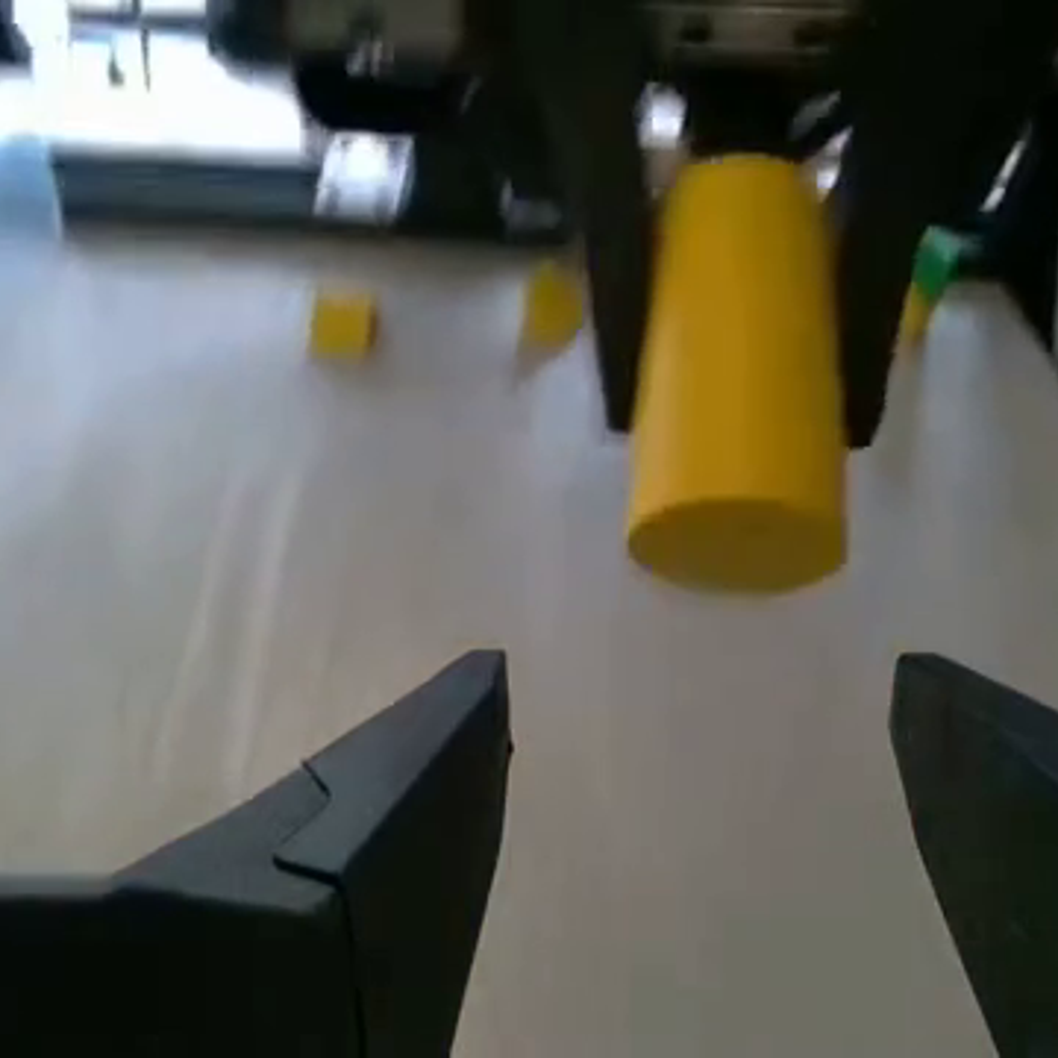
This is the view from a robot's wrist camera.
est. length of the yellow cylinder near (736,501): 66 mm
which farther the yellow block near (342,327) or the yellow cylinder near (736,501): The yellow block
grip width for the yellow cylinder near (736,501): 27 mm
